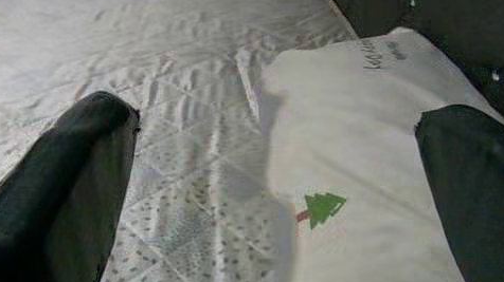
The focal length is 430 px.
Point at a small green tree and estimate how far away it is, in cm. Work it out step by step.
Pixel: (322, 207)
Edges: (305, 213), (345, 199)
Apparent span = √((345 − 305)² + (213 − 199)²) = 42 px
Actual span ≈ 4.5 cm
Distance = focal length × actual span ÷ apparent span = 430 × 4.5 ÷ 42 = 46.1 cm
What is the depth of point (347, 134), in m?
0.496
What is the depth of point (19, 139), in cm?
71.9
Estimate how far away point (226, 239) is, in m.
0.553
